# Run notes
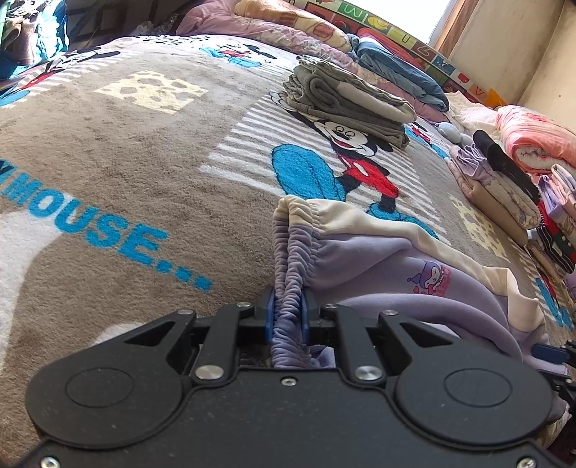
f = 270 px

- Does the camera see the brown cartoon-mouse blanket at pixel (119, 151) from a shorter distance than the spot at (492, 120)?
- Yes
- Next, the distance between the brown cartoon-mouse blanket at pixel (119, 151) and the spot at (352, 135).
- 356 millimetres
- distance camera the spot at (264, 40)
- 970 millimetres
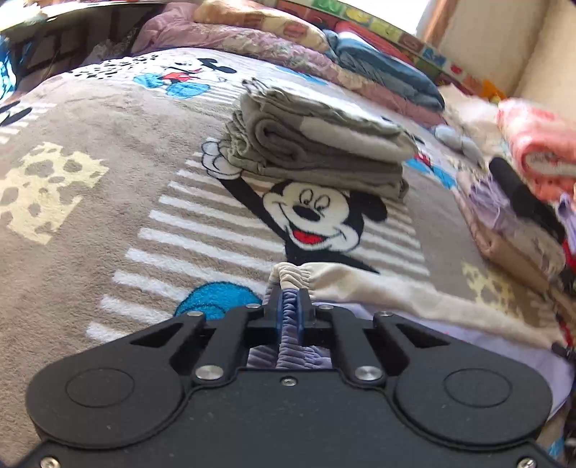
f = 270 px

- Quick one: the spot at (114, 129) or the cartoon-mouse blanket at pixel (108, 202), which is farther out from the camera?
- The spot at (114, 129)
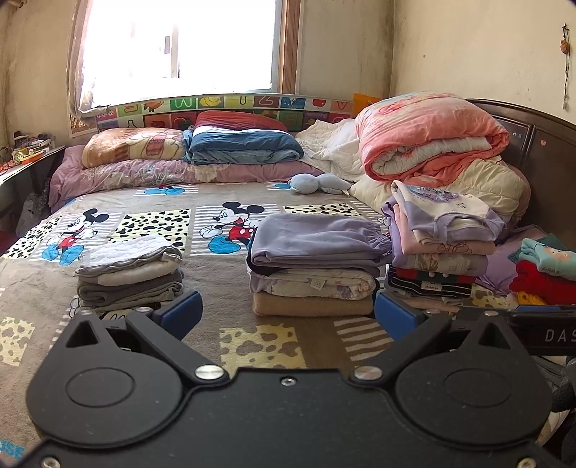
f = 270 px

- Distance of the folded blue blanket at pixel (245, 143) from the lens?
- 1229 millimetres
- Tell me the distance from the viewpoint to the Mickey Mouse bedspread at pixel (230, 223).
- 816 millimetres
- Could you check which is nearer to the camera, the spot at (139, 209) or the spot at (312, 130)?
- The spot at (139, 209)
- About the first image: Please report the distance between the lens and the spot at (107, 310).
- 115 millimetres
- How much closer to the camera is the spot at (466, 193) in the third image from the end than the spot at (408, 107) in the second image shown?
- 492 millimetres
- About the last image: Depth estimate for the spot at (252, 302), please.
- 518 millimetres
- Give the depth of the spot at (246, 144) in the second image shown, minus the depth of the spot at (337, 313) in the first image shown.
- 221 millimetres
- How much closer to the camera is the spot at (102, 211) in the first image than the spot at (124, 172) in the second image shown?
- 87 millimetres
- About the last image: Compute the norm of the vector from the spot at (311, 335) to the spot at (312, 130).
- 1369 millimetres
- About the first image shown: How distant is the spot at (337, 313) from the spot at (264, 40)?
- 1247 millimetres
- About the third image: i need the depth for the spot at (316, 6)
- 1318 millimetres
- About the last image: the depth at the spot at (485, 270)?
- 427 millimetres
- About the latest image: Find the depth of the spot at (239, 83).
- 1578 millimetres
